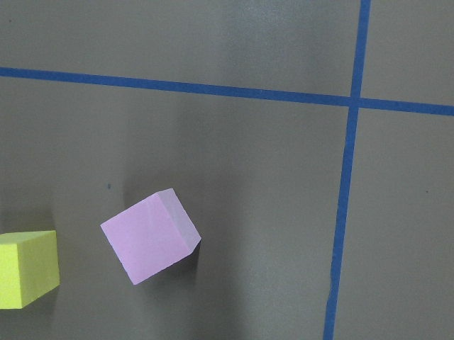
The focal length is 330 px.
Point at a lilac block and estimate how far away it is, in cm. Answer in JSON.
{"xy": [150, 236], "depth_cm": 29.1}
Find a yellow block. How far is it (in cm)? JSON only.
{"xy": [25, 268], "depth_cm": 30.6}
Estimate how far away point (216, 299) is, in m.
0.351
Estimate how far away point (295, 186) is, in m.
0.343
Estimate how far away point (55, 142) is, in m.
0.359
